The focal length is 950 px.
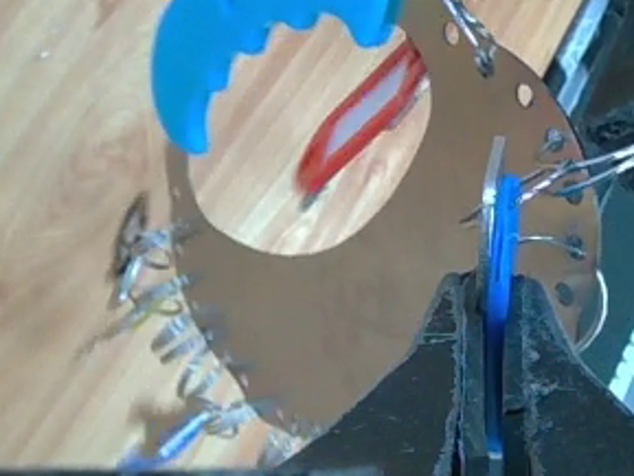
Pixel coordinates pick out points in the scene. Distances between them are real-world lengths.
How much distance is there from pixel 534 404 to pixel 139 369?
1.181 ft

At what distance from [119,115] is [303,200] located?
9.2cm

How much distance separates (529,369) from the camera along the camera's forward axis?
4.02 inches

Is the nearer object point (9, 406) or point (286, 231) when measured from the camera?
point (9, 406)

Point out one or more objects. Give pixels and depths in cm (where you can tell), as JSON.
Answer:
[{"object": "small wire ring", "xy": [621, 159]}, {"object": "thin blue key tag", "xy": [501, 233], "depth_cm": 12.7}, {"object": "bright blue band", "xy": [281, 3]}, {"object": "red tag", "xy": [363, 112]}, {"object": "keyring", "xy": [312, 288]}]

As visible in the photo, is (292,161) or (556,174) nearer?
(556,174)

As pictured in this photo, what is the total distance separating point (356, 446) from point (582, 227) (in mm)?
71

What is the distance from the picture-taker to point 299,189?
1.524 feet

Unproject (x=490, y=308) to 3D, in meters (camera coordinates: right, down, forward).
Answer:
(0.023, 0.009, 0.126)

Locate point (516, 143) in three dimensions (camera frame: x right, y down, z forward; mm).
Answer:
(32, -15, 150)

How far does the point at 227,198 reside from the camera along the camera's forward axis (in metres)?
0.453

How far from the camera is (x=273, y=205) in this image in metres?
0.460

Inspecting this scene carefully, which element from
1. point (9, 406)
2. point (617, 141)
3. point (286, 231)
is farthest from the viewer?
point (286, 231)

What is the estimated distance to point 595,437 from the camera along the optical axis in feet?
0.274

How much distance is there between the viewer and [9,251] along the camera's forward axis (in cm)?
42.3

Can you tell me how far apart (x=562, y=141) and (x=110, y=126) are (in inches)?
12.63

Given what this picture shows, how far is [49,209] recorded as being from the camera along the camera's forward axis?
42.8cm

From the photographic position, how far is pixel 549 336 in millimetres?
114
